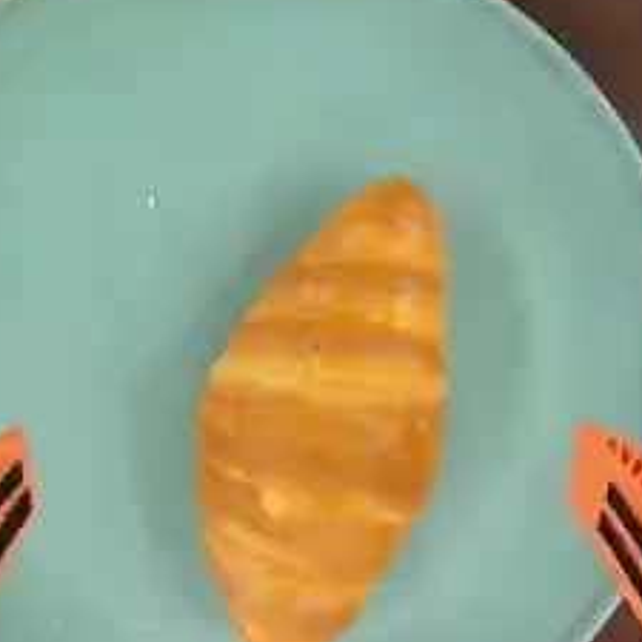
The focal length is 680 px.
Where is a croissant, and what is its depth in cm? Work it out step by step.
Position in the image: (321, 406)
Edges: (198, 425), (440, 425)
Span in the image = 440 - 198 = 242 px
Real span ~ 6.4 cm
Distance = focal length * real span / span in the image = 680 * 6.4 / 242 = 18.0 cm
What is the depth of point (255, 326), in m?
0.18
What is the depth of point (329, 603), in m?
0.18
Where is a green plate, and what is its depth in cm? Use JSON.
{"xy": [61, 218], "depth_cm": 20.4}
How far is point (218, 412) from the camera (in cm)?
17.9
